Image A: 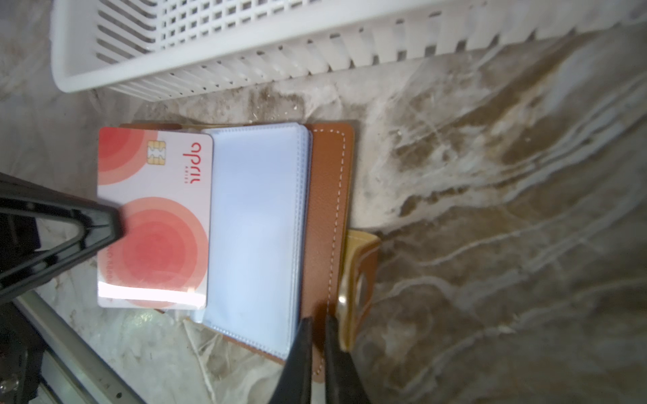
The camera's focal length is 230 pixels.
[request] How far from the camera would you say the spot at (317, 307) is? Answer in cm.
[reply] Somewhere near 9.7cm.
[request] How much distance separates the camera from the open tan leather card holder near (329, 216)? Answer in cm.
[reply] 9.5cm.
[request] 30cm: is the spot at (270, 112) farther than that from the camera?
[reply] No
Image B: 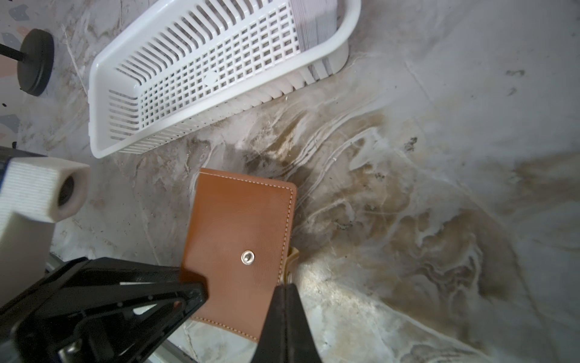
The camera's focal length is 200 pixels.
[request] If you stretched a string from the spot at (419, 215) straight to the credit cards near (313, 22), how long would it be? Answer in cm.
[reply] Straight line: 11.7cm.
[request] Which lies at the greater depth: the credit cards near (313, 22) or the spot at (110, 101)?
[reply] Looks like the spot at (110, 101).
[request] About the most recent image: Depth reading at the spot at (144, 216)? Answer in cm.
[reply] Around 23.4cm.
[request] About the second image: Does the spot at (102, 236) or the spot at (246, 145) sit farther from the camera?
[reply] The spot at (102, 236) is the farther one.
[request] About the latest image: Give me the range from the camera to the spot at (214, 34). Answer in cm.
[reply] 19.7cm.
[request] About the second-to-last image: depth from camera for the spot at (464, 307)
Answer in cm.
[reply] The spot at (464, 307) sits about 8.1cm away.
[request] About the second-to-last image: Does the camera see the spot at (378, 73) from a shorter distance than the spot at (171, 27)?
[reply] Yes
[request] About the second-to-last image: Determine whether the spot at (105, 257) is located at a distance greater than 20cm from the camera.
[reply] No
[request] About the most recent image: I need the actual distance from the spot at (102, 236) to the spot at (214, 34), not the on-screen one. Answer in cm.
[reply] Somewhere around 27.5cm.
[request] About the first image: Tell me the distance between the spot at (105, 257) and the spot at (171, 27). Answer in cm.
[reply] They're about 13.1cm apart.
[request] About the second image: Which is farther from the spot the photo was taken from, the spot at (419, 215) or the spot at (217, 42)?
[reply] Farther: the spot at (217, 42)
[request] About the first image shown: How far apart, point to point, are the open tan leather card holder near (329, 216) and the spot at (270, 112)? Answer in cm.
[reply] Best guess: 5.9cm.
